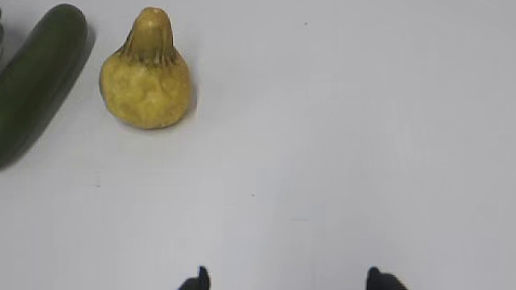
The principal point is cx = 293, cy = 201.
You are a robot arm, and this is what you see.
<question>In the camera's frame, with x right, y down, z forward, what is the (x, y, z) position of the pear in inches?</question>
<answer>(-4.1, -3.7, 15.1)</answer>
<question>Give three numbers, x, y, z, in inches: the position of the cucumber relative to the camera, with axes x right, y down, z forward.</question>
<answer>(-7.9, -3.2, 15.6)</answer>
